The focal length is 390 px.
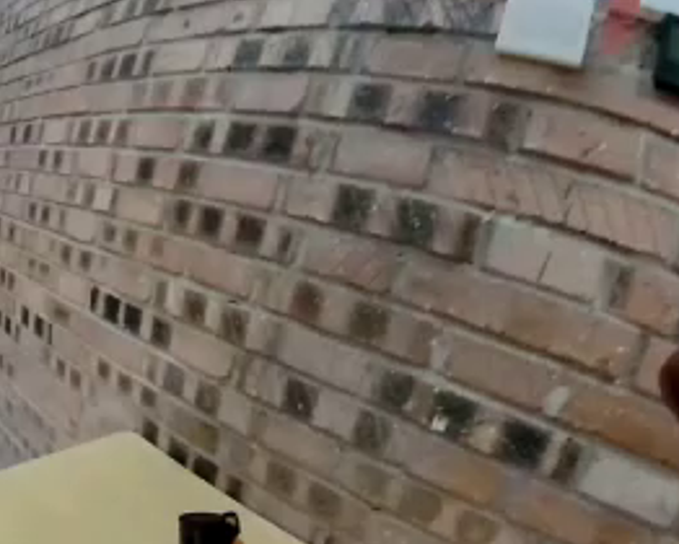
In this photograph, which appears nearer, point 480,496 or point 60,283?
point 480,496

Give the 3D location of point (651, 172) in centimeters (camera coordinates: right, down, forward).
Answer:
(29.2, -11.0, 32.4)

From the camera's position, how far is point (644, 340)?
0.314 meters

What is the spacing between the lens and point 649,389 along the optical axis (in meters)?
0.306

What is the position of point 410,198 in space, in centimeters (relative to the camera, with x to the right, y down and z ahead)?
(7.5, -7.9, 42.1)

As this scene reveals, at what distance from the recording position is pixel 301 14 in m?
0.497

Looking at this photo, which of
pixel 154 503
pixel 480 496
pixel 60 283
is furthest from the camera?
pixel 60 283

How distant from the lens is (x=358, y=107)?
453mm

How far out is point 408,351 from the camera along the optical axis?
1.348 ft

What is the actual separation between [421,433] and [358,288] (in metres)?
0.176

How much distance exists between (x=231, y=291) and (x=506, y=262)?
1.108ft

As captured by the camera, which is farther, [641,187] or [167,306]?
[167,306]

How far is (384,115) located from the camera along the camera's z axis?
0.440 metres

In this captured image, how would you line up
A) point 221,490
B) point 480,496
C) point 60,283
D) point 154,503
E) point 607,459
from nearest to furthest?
point 607,459 → point 480,496 → point 154,503 → point 221,490 → point 60,283

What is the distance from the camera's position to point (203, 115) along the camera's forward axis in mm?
554

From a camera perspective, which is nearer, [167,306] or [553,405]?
[553,405]

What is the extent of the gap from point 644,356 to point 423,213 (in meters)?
0.259

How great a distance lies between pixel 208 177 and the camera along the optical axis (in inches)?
21.35

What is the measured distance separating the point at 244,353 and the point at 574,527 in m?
0.448

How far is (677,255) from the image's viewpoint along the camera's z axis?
1.013 ft

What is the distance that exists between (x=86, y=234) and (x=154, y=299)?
23.1 centimetres

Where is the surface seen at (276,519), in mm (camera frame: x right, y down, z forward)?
(-91, 342, 468)

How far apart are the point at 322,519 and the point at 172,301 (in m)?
0.381
